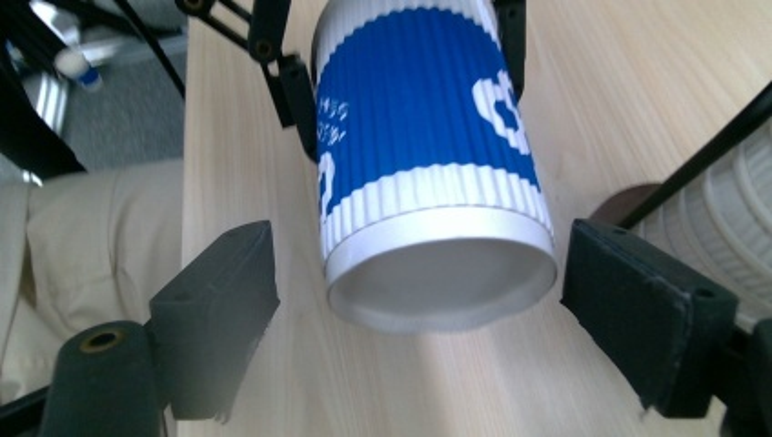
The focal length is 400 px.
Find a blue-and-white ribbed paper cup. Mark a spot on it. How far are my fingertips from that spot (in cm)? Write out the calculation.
Where the fingertips would meet: pixel (416, 240), depth ≈ 11.2 cm
Blue-and-white ribbed paper cup: pixel (437, 254), depth ≈ 9.1 cm
Forward = object depth - fingertip depth = 9.1 - 11.2 = -2.1 cm
Right of the fingertips ≈ 0.3 cm
Down from the fingertips ≈ 0.2 cm
Total distance = √(forward² + right² + down²) = √((-2.1)² + 0.3² + 0.2²) = 2.1 cm
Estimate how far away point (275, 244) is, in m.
0.238
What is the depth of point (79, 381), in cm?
5.3
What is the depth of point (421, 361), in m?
0.207
